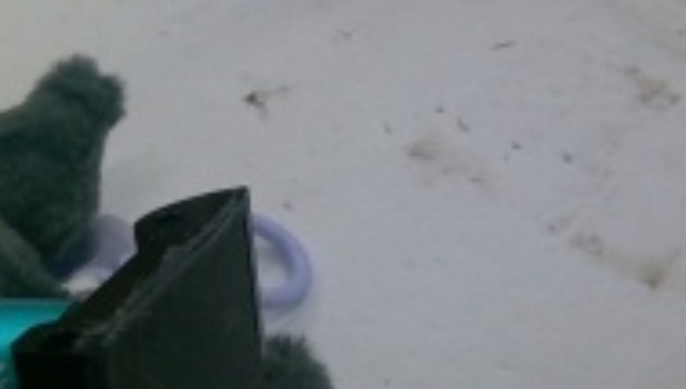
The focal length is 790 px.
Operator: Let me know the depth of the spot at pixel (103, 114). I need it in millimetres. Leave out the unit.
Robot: 167
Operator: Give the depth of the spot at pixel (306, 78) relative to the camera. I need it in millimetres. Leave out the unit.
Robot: 234
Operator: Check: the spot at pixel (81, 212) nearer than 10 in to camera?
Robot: Yes.
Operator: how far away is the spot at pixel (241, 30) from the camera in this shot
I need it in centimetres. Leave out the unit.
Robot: 25.3
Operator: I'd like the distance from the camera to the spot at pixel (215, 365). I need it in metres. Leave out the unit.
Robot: 0.091
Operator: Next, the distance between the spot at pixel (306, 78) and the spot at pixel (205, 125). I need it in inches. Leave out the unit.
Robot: 1.3
